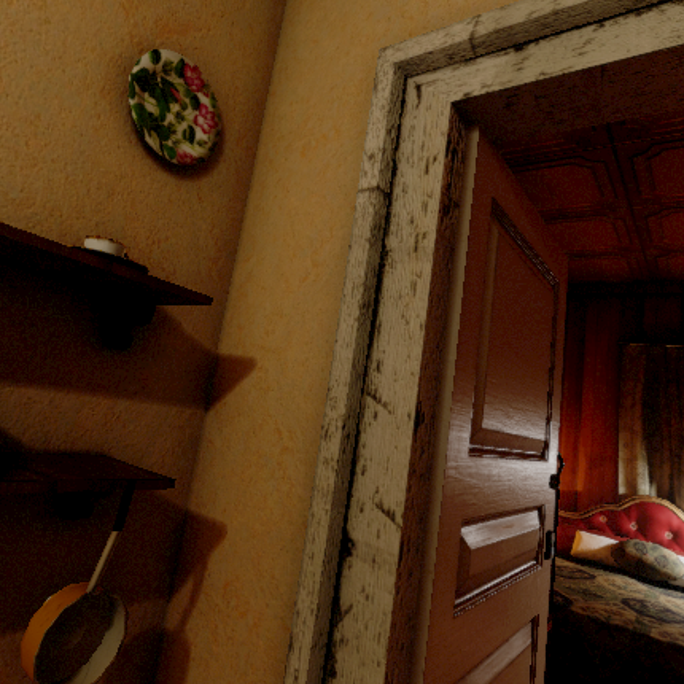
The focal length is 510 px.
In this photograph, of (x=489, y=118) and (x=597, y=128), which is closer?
(x=489, y=118)

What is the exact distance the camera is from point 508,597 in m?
1.61

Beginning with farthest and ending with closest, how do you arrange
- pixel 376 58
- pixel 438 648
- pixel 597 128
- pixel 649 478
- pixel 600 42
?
pixel 649 478 > pixel 597 128 > pixel 376 58 > pixel 438 648 > pixel 600 42

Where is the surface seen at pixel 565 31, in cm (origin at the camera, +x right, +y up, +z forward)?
(49, 69, 110)

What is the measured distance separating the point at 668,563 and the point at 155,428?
394 centimetres

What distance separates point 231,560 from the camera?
1326 millimetres

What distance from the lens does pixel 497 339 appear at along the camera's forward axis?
1.46m

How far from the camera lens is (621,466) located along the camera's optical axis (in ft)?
14.9

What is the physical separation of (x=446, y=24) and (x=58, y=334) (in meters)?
1.23

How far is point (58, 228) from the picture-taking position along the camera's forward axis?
1.10m

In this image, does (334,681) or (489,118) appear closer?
(334,681)

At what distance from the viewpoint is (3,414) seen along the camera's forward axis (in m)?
1.04

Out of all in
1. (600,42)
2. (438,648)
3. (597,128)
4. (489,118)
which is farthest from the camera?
(597,128)

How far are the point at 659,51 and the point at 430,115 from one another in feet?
1.56

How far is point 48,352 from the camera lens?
110 cm

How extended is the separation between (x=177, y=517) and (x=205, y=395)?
340 millimetres

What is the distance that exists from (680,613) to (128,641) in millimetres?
3238

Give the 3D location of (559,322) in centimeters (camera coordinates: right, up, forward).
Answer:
(86, 9, 208)

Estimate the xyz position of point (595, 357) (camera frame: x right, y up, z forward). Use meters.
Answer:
(2.34, -0.12, 4.88)

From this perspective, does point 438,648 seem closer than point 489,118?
Yes

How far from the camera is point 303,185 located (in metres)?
1.45

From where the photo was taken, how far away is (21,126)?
40.1 inches

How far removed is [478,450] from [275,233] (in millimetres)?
827
